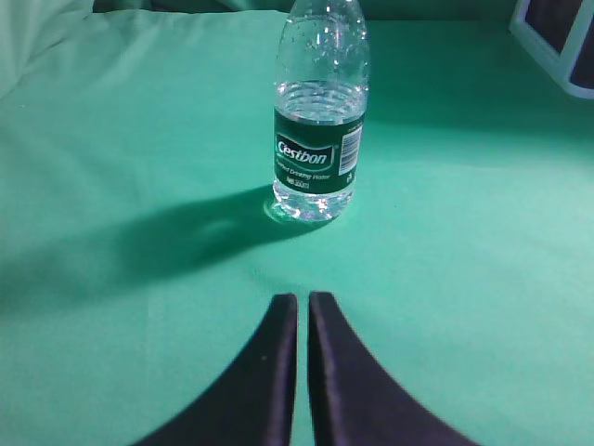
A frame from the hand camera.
**Question:** Advance the TCP 200 millimeters along its approach direction: would it remain short of the green cloth @ <112, 139>? Return JSON.
**Answer:** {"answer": true}

**Question:** How far is the green cloth @ <112, 139> displaced sideways from the gripper fingers in millimetres? Return JSON. Positive means right.
**Answer:** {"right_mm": -172}

